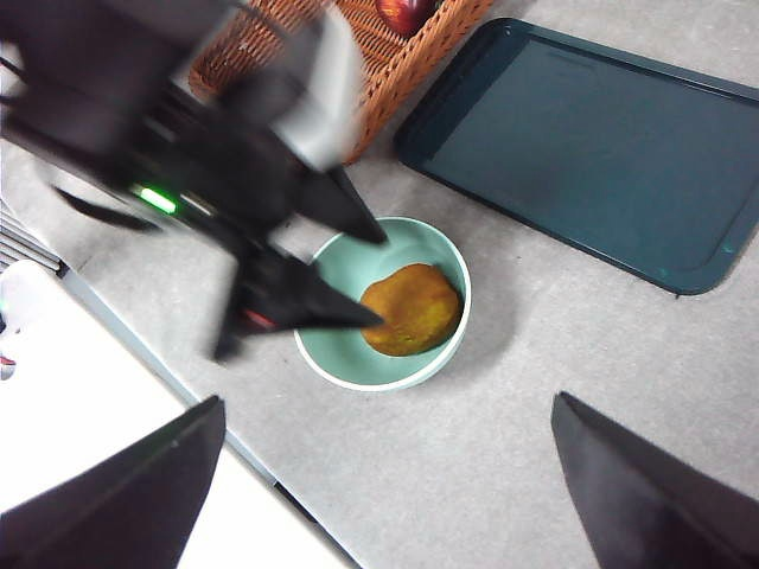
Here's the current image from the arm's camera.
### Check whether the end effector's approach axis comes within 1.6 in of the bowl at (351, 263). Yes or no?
no

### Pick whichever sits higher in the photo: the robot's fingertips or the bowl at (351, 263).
the bowl at (351, 263)

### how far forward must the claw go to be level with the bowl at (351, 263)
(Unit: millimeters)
268 mm

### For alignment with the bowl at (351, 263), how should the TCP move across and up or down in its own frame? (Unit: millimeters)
left by 28 mm, down by 57 mm

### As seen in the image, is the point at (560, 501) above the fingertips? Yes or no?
no

